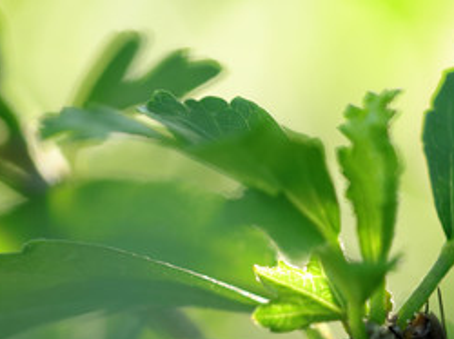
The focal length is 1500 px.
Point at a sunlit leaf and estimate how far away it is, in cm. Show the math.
Pixel: (253, 153)
Endpoints: (155, 93), (340, 216)
Apparent span = sqrt((340 - 155)**2 + (216 - 93)**2) = 222 px
Physical span ~ 1.4 cm
Distance = focal length * physical span / apparent span = 1500 * 1.4 / 222 = 9.5 cm
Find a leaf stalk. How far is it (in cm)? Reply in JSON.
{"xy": [429, 281], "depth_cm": 9.4}
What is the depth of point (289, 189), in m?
0.09
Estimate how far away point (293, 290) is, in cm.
9.4
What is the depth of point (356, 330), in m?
0.09
